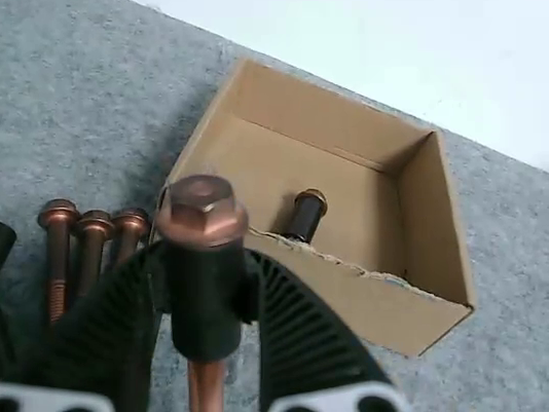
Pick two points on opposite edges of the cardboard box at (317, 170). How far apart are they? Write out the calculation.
Physical span ~ 17.3 cm
Endpoints: (219, 93), (473, 293)
Apparent span = sqrt((473 - 219)**2 + (293 - 93)**2) = 323 px
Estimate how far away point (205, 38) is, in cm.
45.2
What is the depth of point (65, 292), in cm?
21.0
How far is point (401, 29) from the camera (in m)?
0.41
